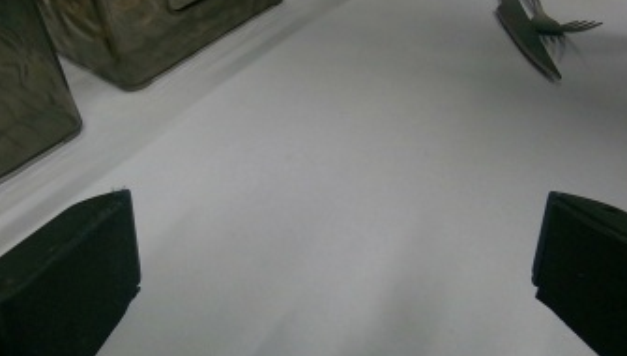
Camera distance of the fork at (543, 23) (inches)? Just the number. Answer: 12.1
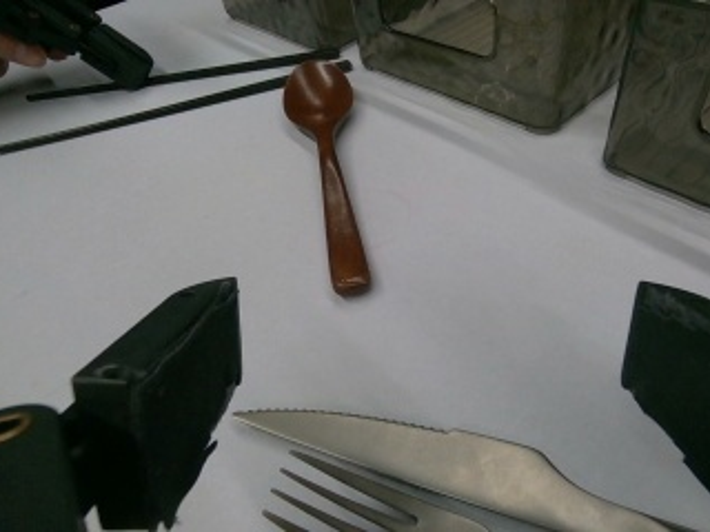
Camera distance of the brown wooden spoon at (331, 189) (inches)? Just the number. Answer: 8.9
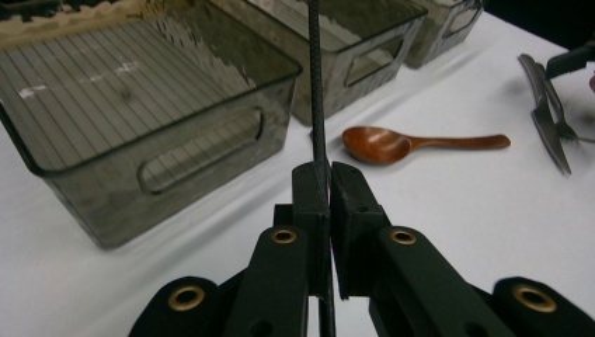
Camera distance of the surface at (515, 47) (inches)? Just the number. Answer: 17.9
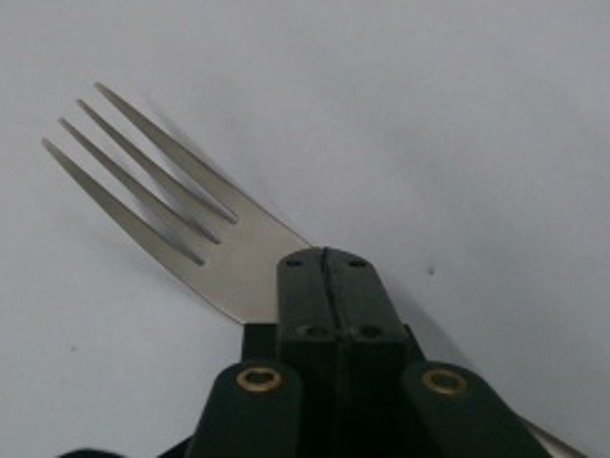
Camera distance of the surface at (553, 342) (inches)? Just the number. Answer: 4.2
